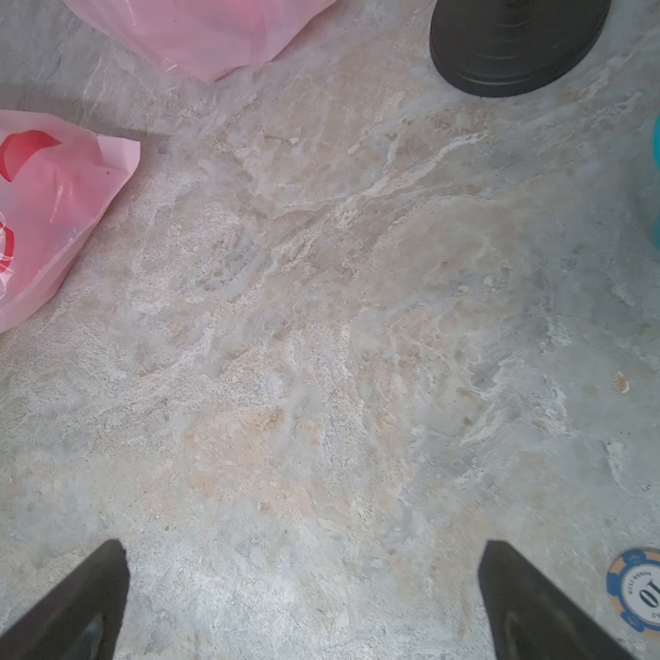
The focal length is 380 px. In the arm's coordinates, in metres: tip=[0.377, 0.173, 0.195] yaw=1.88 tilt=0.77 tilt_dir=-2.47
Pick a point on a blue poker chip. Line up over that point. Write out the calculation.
Blue poker chip: pixel (654, 592)
Spot straight below the gripper: (394, 478)
Offset right in the picture ≈ 0.136 m
Offset up in the picture ≈ -0.050 m
Picture right, in the arm's axes = (cos(yaw), sin(yaw)) = (cos(1.88), sin(1.88)) = (-0.304, 0.953)
Picture up, in the arm's axes = (-sin(yaw), cos(yaw)) = (-0.953, -0.304)
Move = offset right × picture right + offset up × picture up = 0.136 × (-0.304, 0.953) + (-0.050) × (-0.953, -0.304) = (0.006, 0.145) m
Target = tip + move = (0.377, 0.173) + (0.006, 0.145) = (0.383, 0.318) m
Distance to move = √(0.006² + 0.145²) = 0.145 m
Lined up before the move (within 0.02 m)? 0.145 ≥ 0.02, so no
